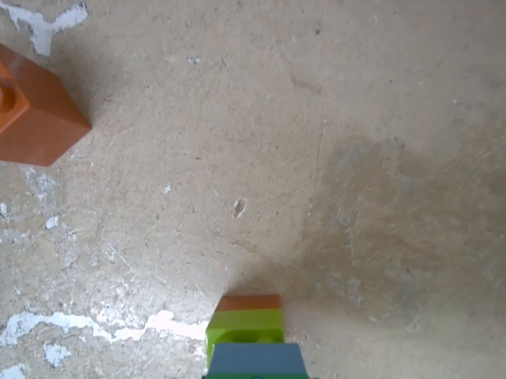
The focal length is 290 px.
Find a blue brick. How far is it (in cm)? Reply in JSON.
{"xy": [236, 358], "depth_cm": 9.7}
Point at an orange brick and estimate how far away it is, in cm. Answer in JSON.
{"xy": [10, 111], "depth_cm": 10.9}
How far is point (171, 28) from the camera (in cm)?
14.0
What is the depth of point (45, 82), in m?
0.130
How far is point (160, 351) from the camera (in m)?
0.159
